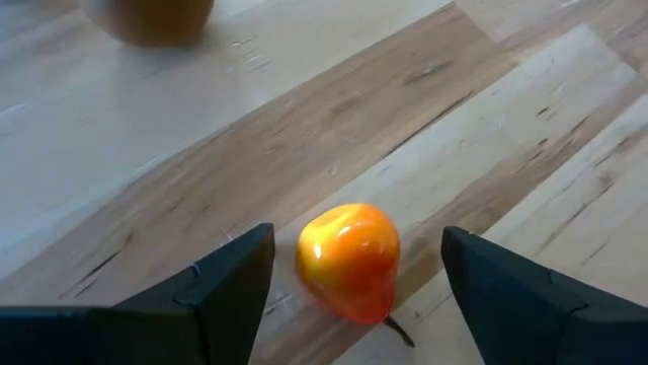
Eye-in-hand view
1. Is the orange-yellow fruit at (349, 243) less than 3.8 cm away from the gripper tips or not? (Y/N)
Y
